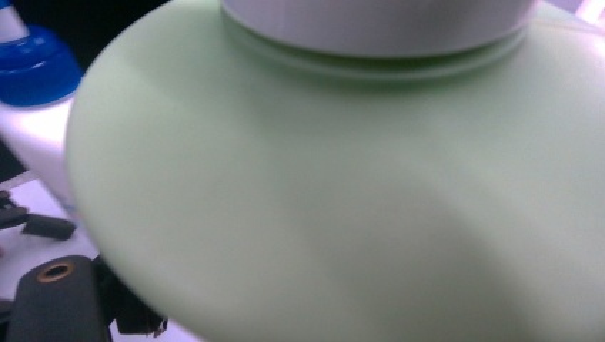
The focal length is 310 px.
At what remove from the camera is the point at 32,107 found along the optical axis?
150mm

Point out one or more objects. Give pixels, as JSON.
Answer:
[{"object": "green bottle", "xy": [343, 198]}]

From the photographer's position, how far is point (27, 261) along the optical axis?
30.9 centimetres

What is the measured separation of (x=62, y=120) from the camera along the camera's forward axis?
0.15 m

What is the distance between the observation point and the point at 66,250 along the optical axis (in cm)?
31.9

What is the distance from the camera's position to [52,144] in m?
0.14

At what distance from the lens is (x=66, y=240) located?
323mm
